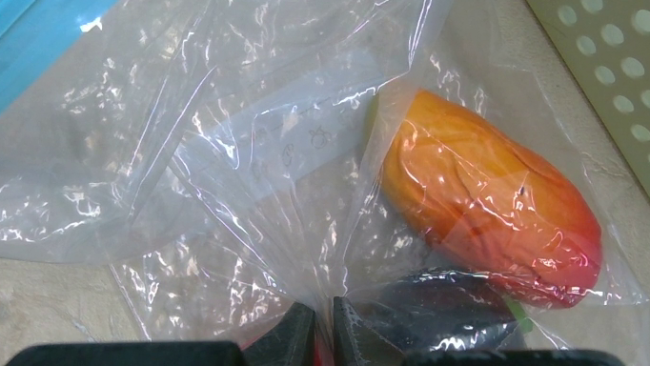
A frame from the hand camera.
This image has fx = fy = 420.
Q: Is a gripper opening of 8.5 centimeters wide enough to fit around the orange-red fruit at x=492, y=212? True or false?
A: true
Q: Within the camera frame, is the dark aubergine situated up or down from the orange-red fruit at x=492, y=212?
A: down
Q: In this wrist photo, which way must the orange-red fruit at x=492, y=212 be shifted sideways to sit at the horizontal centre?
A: left
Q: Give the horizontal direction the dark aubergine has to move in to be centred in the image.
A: left
